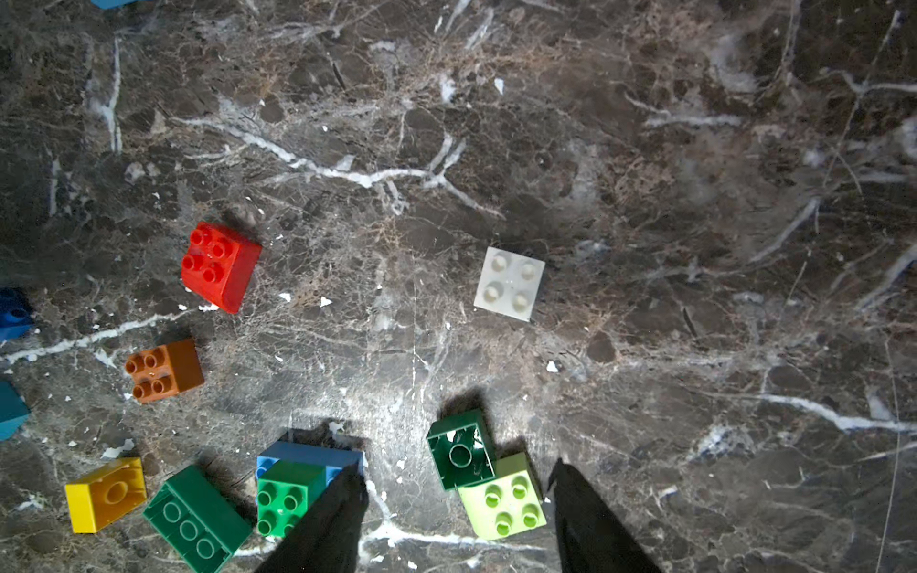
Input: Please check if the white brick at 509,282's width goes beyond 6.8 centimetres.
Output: no
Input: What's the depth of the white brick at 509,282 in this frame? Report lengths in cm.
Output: 17.4 centimetres
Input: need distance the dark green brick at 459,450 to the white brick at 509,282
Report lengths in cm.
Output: 9.7 centimetres
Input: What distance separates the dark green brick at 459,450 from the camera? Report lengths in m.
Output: 0.190 metres
